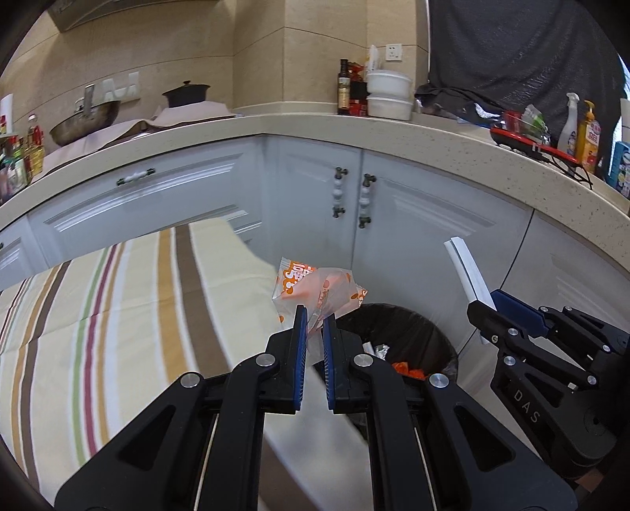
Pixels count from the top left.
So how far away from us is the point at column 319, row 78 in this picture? roughly 770 millimetres
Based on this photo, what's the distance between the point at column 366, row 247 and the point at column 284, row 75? roughly 674 millimetres
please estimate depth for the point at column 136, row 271 roughly 286 millimetres
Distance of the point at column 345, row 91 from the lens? roughly 757 millimetres
